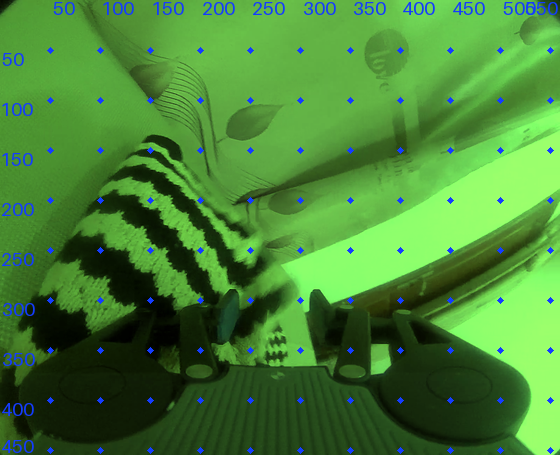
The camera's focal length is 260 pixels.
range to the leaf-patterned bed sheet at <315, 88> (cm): 31.5
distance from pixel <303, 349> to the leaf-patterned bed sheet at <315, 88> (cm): 51.0
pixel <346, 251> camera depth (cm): 68.2
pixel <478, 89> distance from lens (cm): 32.1
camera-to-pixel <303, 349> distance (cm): 54.3
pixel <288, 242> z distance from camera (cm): 57.4
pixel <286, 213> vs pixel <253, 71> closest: pixel <253, 71>
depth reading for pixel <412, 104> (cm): 35.0
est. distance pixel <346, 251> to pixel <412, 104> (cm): 42.1
